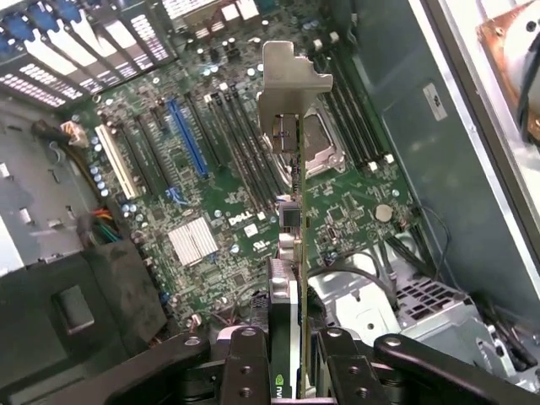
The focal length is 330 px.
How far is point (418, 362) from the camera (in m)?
0.090
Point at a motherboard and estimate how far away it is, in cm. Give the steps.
Pixel: (180, 158)
Opposite edges: (116, 205), (368, 101)
Span in the image = √((368 - 116)² + (205 - 101)²) = 273 px
Physical span ≈ 30.9 cm
Depth = focal length · physical span / span in the image = 330 · 30.9 / 273 = 37.4 cm
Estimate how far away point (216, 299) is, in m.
0.378
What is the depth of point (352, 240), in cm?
38.1
